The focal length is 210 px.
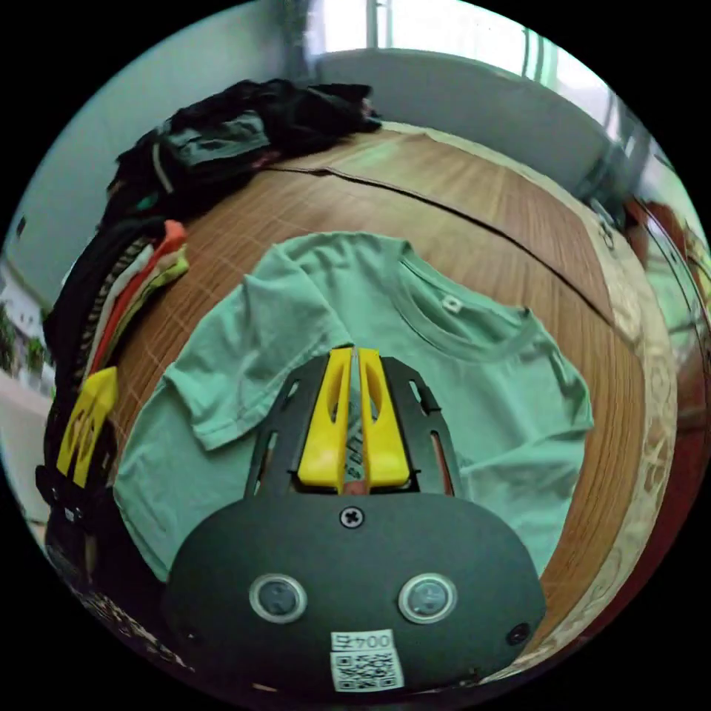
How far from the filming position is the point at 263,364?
0.204 meters

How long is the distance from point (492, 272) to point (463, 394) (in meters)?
0.199

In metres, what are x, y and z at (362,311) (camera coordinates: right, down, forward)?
(0.005, -0.056, 0.227)

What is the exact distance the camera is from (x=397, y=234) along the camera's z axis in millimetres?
277

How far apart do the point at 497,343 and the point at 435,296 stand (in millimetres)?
91

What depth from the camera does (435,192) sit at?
32.6cm

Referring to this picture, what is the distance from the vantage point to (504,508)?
0.147 m

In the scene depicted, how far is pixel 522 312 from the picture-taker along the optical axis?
0.733 feet

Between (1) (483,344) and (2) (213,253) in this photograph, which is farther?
(2) (213,253)

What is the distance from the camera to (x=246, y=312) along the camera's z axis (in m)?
0.221

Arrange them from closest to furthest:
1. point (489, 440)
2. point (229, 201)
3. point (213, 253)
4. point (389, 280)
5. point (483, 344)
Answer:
point (489, 440)
point (483, 344)
point (389, 280)
point (213, 253)
point (229, 201)

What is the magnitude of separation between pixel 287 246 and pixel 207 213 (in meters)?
0.349

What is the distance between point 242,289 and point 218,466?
209mm

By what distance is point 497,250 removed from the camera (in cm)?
26.9

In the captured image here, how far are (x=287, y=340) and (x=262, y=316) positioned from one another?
0.043m

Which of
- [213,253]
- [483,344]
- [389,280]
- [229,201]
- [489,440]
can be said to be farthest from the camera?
[229,201]

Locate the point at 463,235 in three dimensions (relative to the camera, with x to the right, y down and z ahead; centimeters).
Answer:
(17.4, -20.9, 27.9)

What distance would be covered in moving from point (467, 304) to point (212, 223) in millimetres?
515

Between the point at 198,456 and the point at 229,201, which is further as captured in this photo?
the point at 229,201

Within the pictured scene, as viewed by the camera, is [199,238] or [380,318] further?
[199,238]

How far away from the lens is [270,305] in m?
0.214

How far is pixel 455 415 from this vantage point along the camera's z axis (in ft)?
0.609

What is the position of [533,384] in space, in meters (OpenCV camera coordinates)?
(0.208, 0.027, 0.191)
